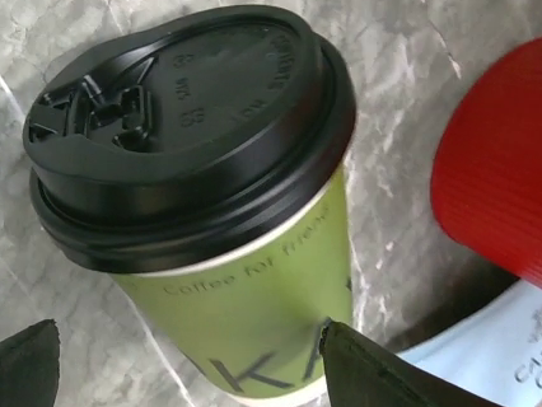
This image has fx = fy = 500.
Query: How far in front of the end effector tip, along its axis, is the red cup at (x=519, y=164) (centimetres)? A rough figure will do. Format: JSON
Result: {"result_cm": 8}
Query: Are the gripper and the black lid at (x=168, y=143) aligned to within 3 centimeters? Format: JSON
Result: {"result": false}
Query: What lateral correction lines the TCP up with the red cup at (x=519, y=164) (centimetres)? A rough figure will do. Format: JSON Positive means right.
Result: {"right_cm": 13}
